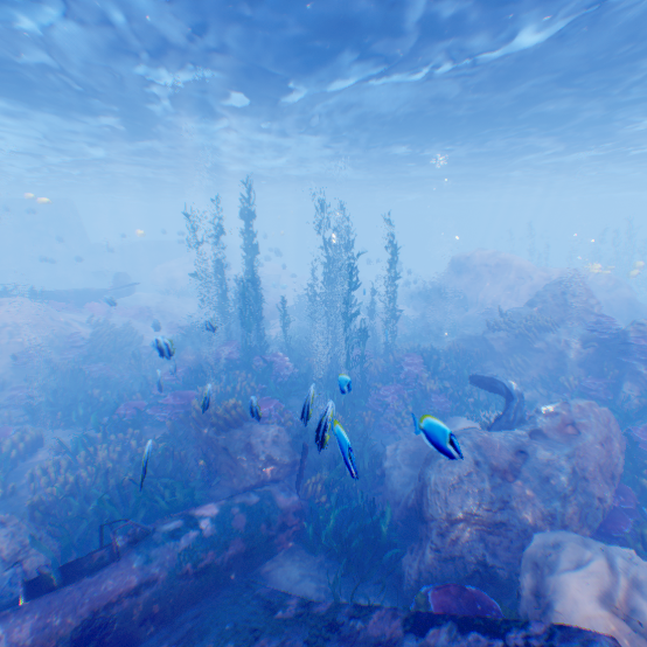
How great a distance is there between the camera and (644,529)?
779cm

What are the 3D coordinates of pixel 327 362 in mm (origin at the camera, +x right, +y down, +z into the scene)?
(249, 1893, 18462)

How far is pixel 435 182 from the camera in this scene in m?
40.6

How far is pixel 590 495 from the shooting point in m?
7.63

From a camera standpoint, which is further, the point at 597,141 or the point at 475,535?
the point at 597,141

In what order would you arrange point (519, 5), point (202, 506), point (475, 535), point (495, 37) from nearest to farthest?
point (475, 535)
point (202, 506)
point (519, 5)
point (495, 37)

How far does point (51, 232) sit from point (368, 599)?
4649 centimetres

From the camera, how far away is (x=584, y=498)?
753cm

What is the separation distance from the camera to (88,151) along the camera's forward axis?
26575mm

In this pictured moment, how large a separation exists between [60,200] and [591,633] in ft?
165

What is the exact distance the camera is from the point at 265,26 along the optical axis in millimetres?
11143

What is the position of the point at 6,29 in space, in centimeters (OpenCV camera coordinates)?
(-971, -904, 1154)

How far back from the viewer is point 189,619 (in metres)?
6.17

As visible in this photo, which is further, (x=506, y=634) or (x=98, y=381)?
(x=98, y=381)

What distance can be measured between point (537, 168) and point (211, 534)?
38287 millimetres

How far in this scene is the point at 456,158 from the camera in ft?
94.1

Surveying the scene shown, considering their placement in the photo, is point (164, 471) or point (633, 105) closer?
point (164, 471)

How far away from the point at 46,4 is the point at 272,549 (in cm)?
1506

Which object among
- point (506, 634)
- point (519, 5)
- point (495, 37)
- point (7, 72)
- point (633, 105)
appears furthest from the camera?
point (633, 105)

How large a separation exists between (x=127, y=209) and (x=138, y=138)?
5417cm

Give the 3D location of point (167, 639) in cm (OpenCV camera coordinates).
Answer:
(-228, 465, 583)

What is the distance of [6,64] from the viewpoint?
13820mm

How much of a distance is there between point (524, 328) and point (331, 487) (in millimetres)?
11015
